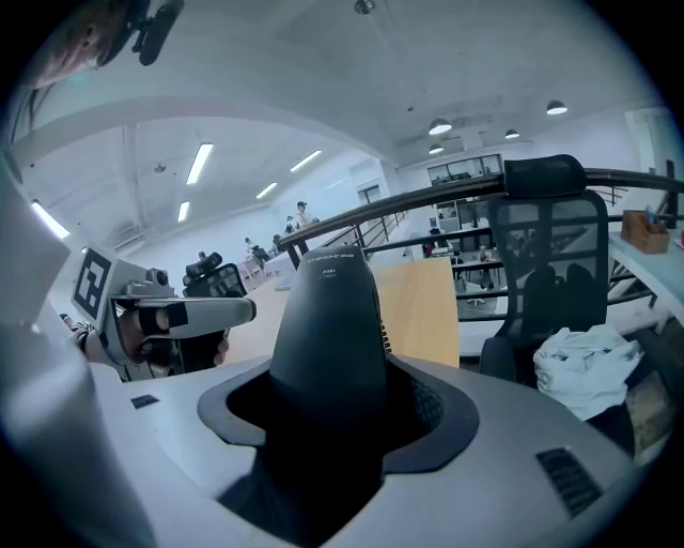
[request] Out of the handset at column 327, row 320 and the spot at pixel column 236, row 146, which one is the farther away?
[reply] Probably the spot at pixel column 236, row 146.
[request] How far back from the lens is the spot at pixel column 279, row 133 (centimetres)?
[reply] I'd say 296 centimetres.
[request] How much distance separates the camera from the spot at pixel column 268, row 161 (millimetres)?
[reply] It's 3963 millimetres away.
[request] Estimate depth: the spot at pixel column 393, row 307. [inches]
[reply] 16 inches.
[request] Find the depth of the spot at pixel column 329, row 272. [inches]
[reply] I'd say 4 inches.
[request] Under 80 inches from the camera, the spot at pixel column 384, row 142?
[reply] nope
